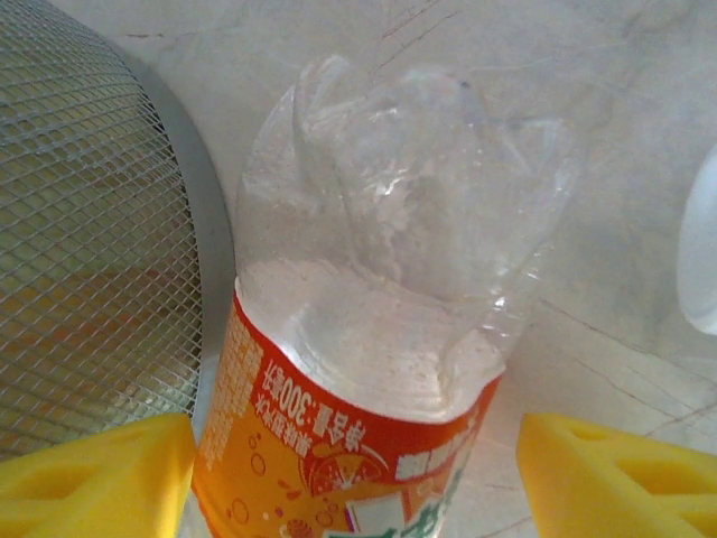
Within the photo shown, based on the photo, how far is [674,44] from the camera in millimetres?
94

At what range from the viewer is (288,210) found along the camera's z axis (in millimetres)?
74

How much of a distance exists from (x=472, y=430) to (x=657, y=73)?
0.286 feet

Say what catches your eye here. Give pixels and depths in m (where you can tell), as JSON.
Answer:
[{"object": "orange-labelled bottle", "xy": [392, 280]}, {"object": "bin", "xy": [90, 258], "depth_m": 0.090}]

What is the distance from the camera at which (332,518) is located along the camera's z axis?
0.07 m

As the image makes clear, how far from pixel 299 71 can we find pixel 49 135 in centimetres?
6.9

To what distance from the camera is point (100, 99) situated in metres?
0.11

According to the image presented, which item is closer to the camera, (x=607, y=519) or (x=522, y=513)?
(x=607, y=519)

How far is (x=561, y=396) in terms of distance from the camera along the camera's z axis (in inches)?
4.06

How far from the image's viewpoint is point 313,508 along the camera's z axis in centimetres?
6.7

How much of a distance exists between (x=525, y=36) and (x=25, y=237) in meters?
0.12

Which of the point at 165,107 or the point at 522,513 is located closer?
the point at 522,513

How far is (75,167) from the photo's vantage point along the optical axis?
91mm

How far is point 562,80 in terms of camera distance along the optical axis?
103 millimetres

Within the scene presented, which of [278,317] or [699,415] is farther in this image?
[699,415]

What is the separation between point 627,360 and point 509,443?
34 millimetres

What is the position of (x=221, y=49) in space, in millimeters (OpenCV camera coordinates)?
(-42, -71, 140)

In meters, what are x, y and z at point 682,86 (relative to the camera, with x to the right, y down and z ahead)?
(0.071, -0.040, 0.094)
